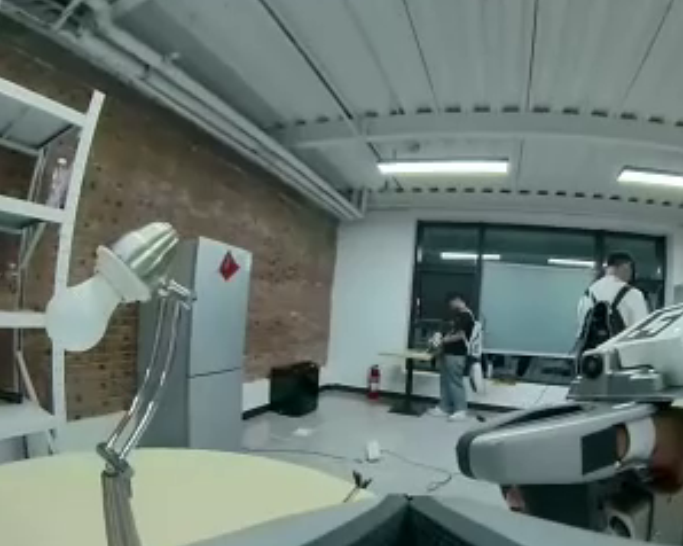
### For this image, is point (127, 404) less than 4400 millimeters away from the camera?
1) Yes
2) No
1

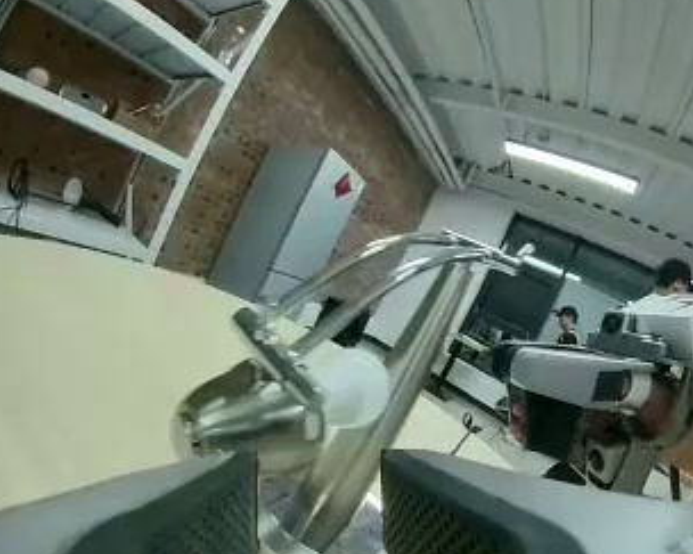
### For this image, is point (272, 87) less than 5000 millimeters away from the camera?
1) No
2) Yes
2

